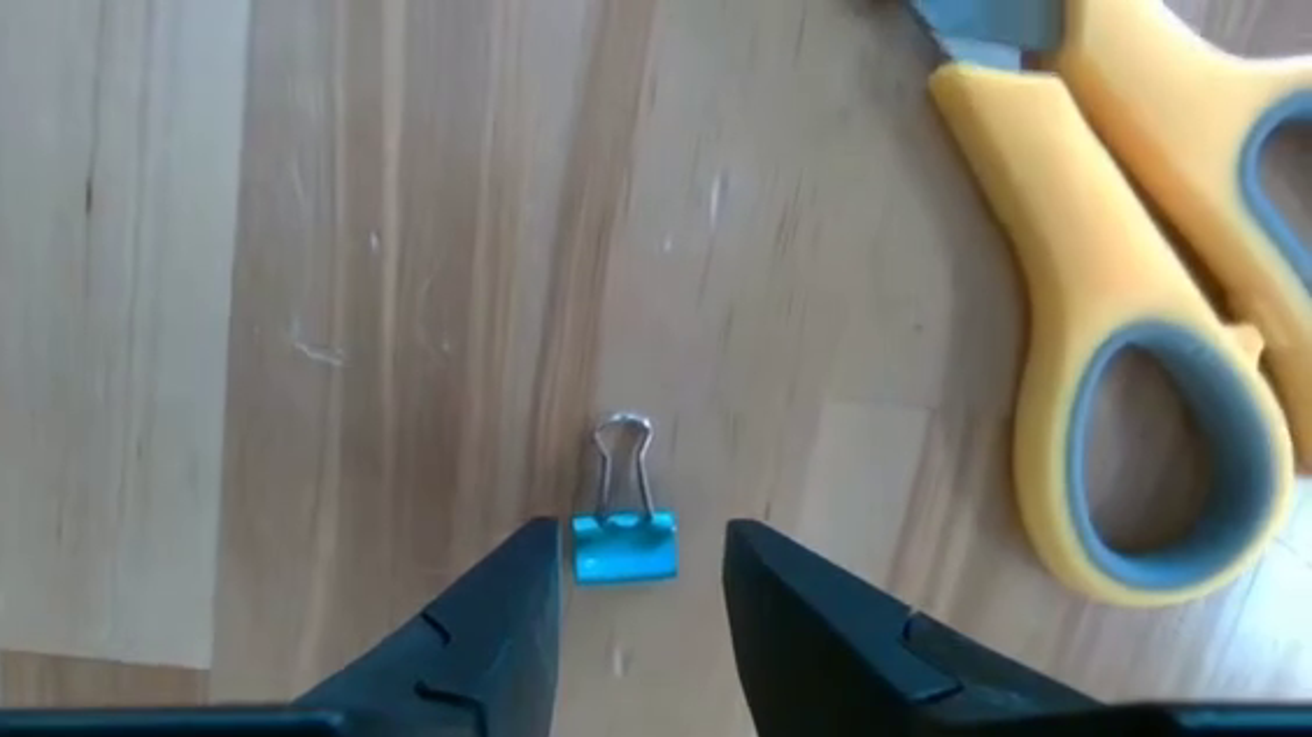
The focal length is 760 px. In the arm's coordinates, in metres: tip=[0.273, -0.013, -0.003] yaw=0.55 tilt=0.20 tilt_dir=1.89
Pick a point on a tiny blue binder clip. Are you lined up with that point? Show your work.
Tiny blue binder clip: pixel (622, 542)
Where the gripper would land: (655, 545)
Offset right in the image ≈ -0.005 m
Offset up in the image ≈ 0.000 m
Image right, in the arm's axes = (cos(yaw), sin(yaw)) = (cos(0.55), sin(0.55)) = (0.853, 0.523)
Image up, in the arm's axes = (-sin(yaw), cos(yaw)) = (-0.523, 0.853)
Move = offset right * image right + offset up * image up = -0.005 * (0.853, 0.523) + 0.000 * (-0.523, 0.853) = (-0.004, -0.003) m
Target = tip + move = (0.273, -0.013) + (-0.004, -0.003) = (0.269, -0.016) m
Distance to move = sqrt((-0.004)^2 + (-0.003)^2) = 0.005 m
Lined up (within 0.02 m)? 0.005 < 0.02, so yes
